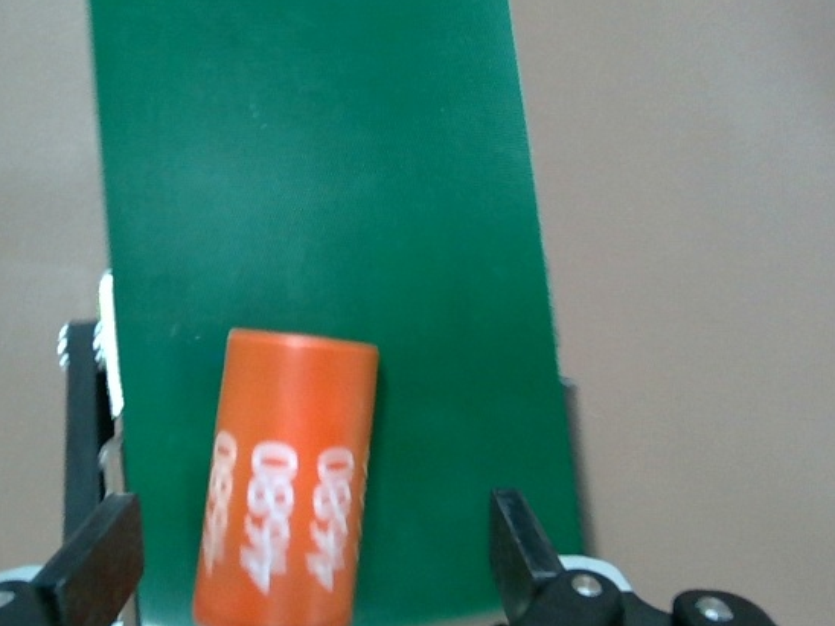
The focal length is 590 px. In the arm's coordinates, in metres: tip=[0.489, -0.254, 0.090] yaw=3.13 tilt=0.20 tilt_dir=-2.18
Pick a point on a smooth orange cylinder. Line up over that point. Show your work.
Smooth orange cylinder: pixel (285, 495)
Where the gripper would land: (319, 501)
Gap right in the image ≈ -0.010 m
Gap up in the image ≈ 0.003 m
Image right, in the arm's axes = (cos(yaw), sin(yaw)) = (cos(3.13), sin(3.13)) = (-1.000, 0.012)
Image up, in the arm's axes = (-sin(yaw), cos(yaw)) = (-0.012, -1.000)
Move = gap right × image right + gap up × image up = -0.010 × (-1.000, 0.012) + 0.003 × (-0.012, -1.000) = (0.010, -0.003) m
Goal = tip + move = (0.489, -0.254) + (0.010, -0.003) = (0.499, -0.257) m
Length of the move = √(0.010² + (-0.003)²) = 0.010 m
Lined up before the move (within 0.02 m)? 0.010 < 0.02, so yes
